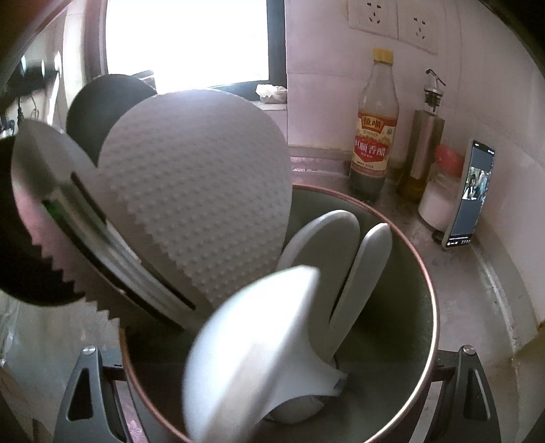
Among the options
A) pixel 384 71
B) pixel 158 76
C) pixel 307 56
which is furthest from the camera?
pixel 158 76

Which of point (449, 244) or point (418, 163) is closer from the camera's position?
point (449, 244)

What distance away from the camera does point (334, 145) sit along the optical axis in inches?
14.00

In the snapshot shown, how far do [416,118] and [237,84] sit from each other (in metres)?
0.375

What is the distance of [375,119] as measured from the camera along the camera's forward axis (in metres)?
0.245

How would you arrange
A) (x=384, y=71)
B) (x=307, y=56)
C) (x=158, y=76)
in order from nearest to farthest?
(x=384, y=71) → (x=307, y=56) → (x=158, y=76)

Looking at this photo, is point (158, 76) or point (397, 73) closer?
point (397, 73)

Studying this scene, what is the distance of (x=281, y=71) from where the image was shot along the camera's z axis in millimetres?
335

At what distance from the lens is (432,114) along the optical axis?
0.739 feet

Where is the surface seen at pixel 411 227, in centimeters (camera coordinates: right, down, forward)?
(20.5, -1.1, 27.3)

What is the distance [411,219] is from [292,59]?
32.7 cm

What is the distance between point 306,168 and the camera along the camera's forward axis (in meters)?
0.382

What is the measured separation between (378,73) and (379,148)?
0.123 m

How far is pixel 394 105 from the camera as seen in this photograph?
230 mm

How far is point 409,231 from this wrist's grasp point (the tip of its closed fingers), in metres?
0.243

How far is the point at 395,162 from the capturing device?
1.124 feet

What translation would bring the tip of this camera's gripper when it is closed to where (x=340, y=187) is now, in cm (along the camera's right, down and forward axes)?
(11.0, -12.0, 22.0)

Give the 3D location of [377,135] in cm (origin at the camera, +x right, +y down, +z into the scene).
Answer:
(14.8, -14.6, 25.8)

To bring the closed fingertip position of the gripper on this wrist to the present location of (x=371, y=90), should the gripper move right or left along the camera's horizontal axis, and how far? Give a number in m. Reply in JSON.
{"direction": "right", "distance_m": 0.138}

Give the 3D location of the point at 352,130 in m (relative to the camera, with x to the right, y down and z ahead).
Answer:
(0.136, -0.189, 0.328)

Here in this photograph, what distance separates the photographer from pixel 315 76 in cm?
27.0

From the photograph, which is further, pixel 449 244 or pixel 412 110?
pixel 412 110

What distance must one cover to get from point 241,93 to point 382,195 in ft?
1.203

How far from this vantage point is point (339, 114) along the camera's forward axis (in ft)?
1.024

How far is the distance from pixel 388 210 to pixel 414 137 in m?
0.140

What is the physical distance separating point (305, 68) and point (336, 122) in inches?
4.47
